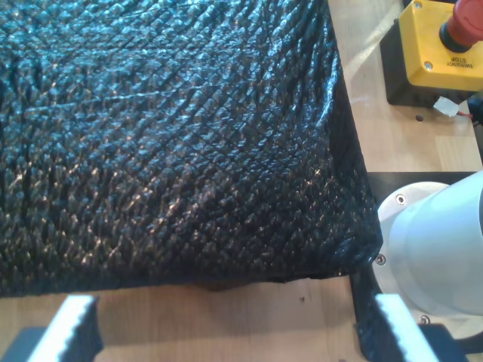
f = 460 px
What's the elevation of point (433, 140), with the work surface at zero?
0 mm.
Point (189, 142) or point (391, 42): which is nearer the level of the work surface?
Point (391, 42).
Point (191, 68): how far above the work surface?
89 mm.
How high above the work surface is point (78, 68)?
89 mm.
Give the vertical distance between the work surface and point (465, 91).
32 mm.
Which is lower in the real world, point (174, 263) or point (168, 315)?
Point (168, 315).
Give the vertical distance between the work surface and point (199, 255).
97 mm.
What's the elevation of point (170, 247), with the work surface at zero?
98 mm.
